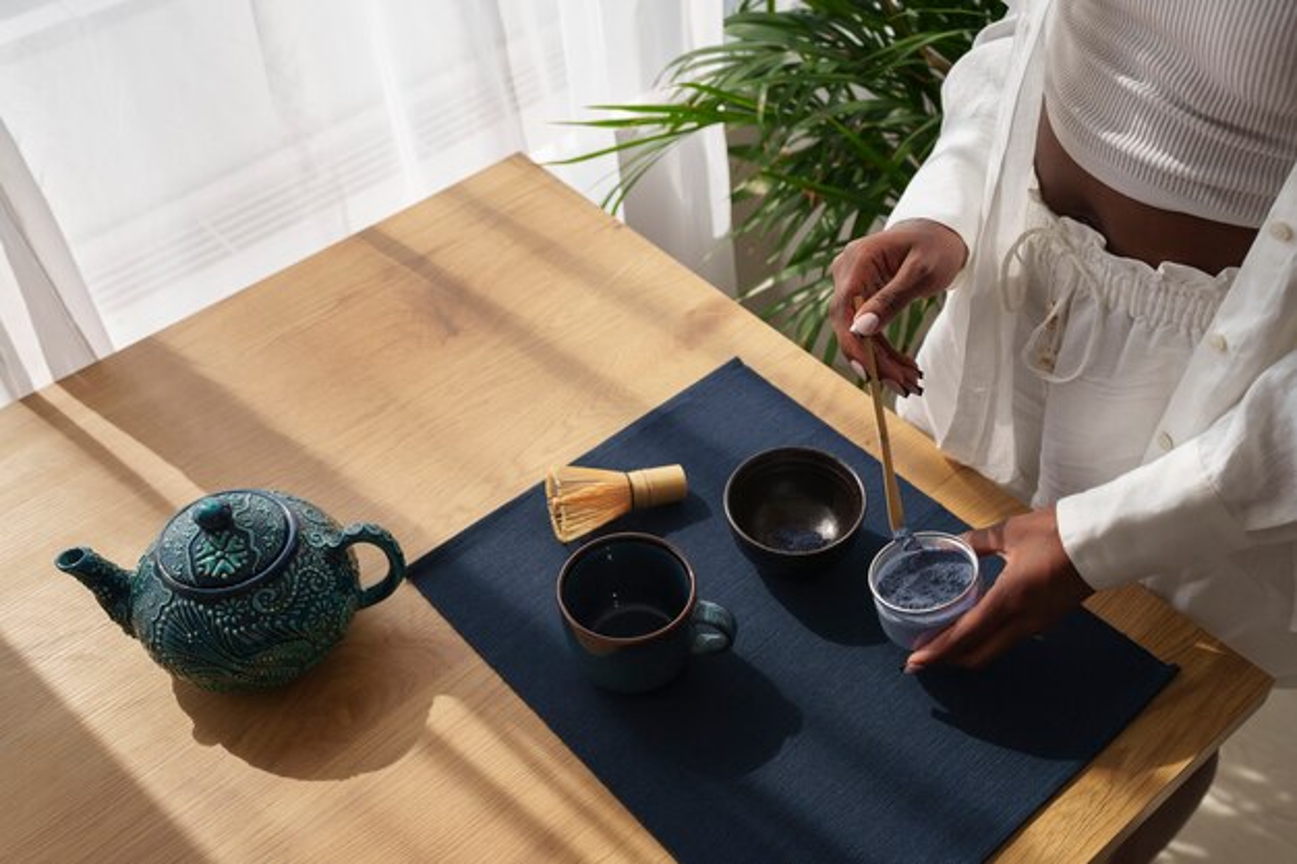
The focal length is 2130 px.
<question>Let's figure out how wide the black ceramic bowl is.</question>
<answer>Close to 0.10 m.</answer>
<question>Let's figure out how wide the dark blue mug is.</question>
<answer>Close to 0.10 m.</answer>
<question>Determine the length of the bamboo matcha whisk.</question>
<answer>It's 0.10 m long.</answer>
